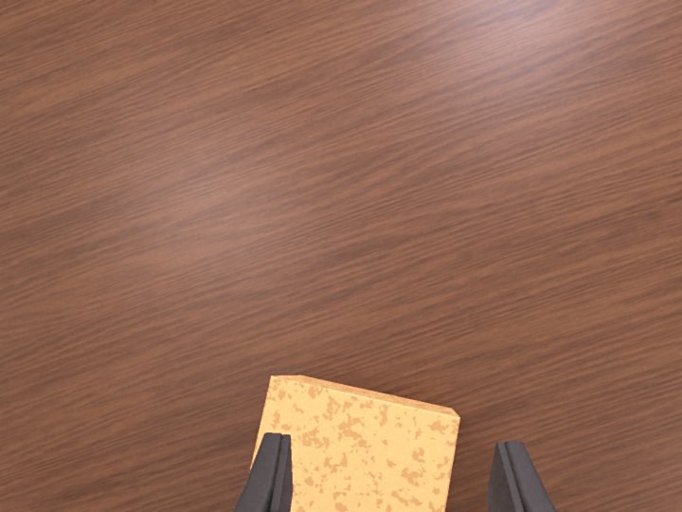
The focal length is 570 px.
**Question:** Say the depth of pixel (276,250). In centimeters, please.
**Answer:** It's about 34.8 centimeters away.

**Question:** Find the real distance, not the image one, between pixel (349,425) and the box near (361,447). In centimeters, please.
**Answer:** Approximately 1.1 centimeters.

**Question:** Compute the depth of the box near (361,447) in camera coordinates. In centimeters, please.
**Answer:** Approximately 25.3 centimeters.

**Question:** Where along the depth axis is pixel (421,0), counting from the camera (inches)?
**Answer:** It's 14.5 inches away.

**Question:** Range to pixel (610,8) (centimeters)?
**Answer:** About 35.0 centimeters from the camera.

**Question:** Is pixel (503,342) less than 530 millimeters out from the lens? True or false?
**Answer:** true

